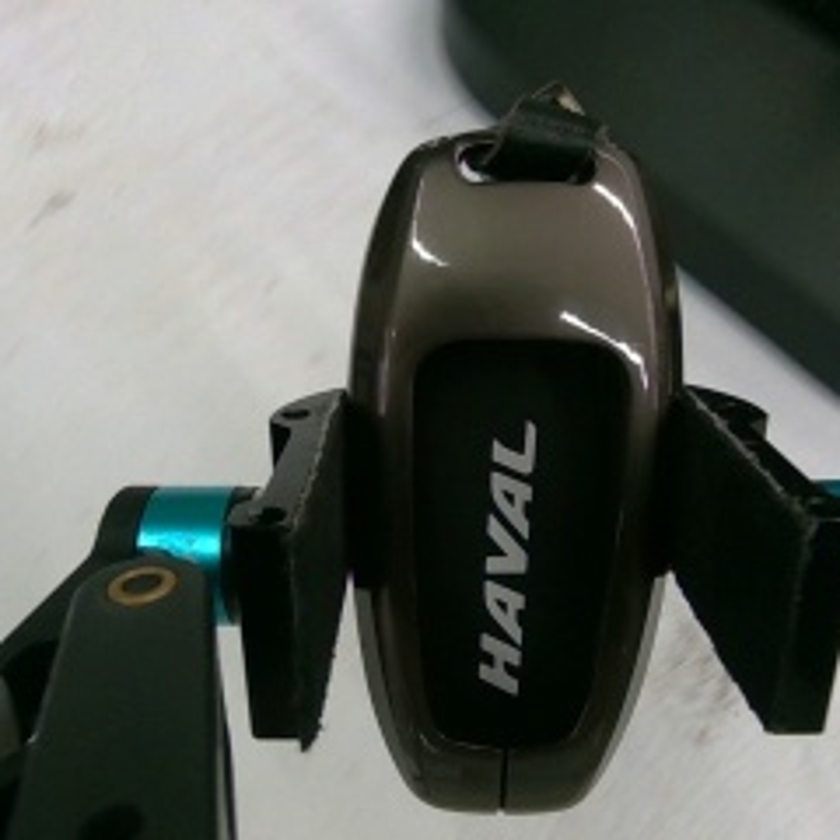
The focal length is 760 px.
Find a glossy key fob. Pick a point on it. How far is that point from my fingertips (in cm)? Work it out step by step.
Where the fingertips would meet: pixel (489, 463), depth ~ 11.2 cm
Glossy key fob: pixel (516, 327), depth ~ 8.8 cm
Forward = object depth - fingertip depth = 8.8 - 11.2 = -2.4 cm
Right of the fingertips ~ 0.1 cm
Down from the fingertips ~ -1.7 cm
Straight-line distance = sqrt(forward**2 + right**2 + down**2) = sqrt((-2.4)**2 + 0.1**2 + (-1.7)**2) = 2.9 cm
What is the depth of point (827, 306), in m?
0.221
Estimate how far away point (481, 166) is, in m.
0.095
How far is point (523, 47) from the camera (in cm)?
29.8
